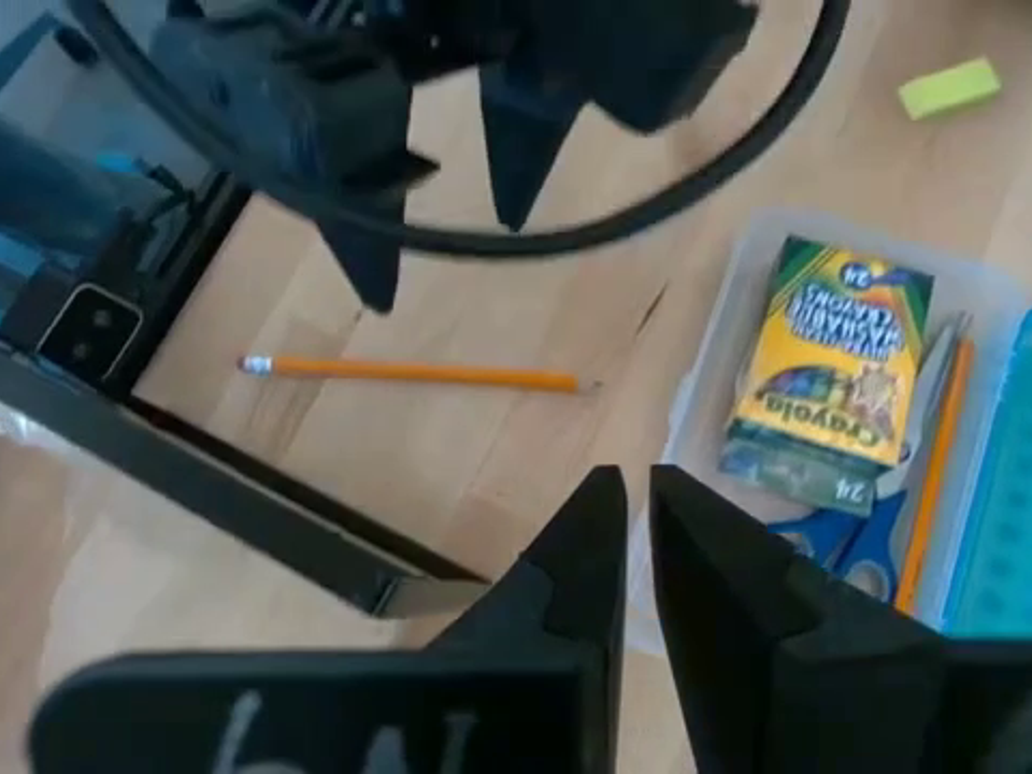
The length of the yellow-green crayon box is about 12.0cm.
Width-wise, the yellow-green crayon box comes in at 7.3cm.
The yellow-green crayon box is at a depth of 31.1cm.
